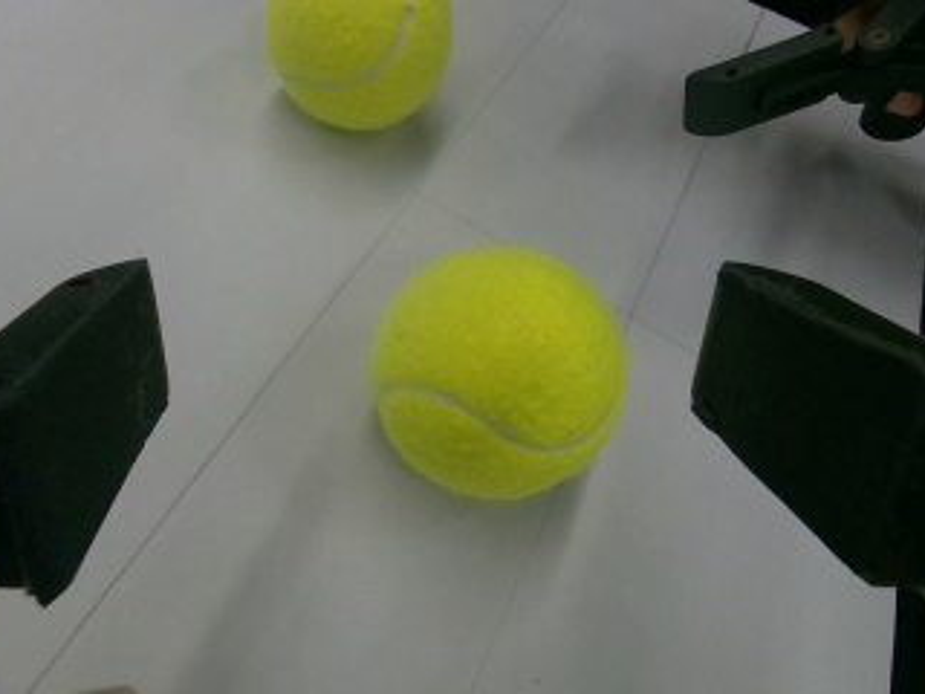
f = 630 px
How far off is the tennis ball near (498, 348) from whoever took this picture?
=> Depth: 13.8 centimeters.
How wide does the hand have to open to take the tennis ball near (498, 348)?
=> Best guess: 6.1 centimeters.
